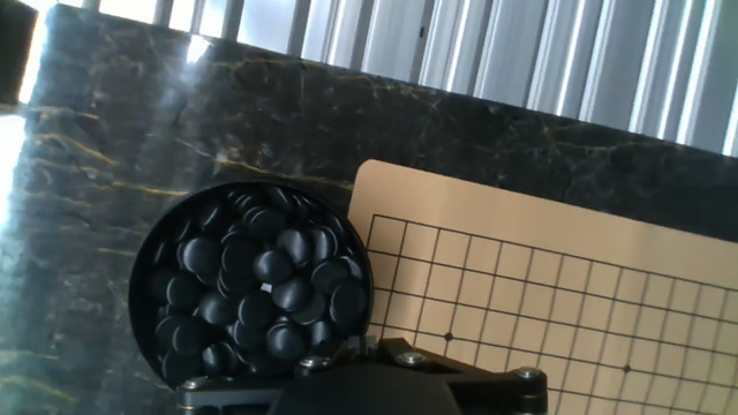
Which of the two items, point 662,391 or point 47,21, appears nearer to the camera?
point 47,21

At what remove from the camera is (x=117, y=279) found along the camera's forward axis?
318mm

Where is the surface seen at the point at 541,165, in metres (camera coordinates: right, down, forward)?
(0.116, -0.026, 0.357)

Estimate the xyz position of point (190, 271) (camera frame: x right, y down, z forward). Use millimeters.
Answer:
(-99, 38, 285)

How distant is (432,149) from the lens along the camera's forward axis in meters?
0.344

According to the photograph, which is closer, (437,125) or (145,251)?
(145,251)

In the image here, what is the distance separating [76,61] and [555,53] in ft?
0.992

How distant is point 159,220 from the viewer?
0.268m

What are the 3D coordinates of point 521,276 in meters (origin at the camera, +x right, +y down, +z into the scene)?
(0.103, 0.051, 0.360)

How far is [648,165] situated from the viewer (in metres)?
0.371

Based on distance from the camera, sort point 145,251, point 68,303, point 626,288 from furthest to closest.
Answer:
point 626,288, point 68,303, point 145,251

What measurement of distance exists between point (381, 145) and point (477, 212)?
8.0 centimetres

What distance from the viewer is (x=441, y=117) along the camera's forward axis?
344 millimetres

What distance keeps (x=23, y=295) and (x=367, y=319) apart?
20.6 cm

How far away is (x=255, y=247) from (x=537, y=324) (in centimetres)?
20.5

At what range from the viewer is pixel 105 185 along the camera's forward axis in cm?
31.3

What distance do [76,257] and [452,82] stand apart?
0.258 metres

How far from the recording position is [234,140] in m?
0.323

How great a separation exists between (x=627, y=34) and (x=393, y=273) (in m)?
0.233

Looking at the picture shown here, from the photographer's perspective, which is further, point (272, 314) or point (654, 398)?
point (654, 398)

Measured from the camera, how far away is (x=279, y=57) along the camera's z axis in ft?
1.064

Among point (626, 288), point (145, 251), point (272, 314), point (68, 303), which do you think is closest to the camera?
point (145, 251)

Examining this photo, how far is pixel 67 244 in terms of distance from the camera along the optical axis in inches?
12.31
